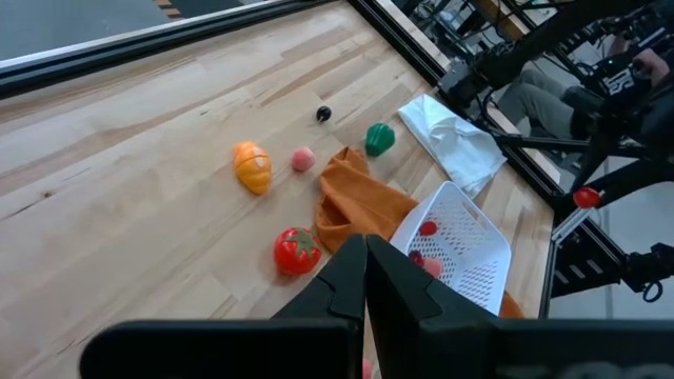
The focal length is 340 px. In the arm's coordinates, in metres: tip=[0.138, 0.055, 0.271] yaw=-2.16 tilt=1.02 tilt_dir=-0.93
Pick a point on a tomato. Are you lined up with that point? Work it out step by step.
Tomato: at (297, 251)
Where the gripper would land if lowered vertically: (204, 358)
Gap right in the image ≈ 0.068 m
Gap up in the image ≈ 0.108 m
Image right, in the arm's axes = (cos(yaw), sin(yaw)) = (cos(-2.16), sin(-2.16)) = (-0.556, -0.831)
Image up, in the arm's axes = (-sin(yaw), cos(yaw)) = (0.831, -0.556)
Move = gap right · image right + gap up · image up = 0.068 · (-0.556, -0.831) + 0.108 · (0.831, -0.556) = (0.052, -0.117) m
Target = tip + move = (0.138, 0.055) + (0.052, -0.117) = (0.190, -0.062) m
Distance to move = √(0.052² + (-0.117)²) = 0.128 m
Lined up (within 0.02 m)? 0.128 ≥ 0.02, so no
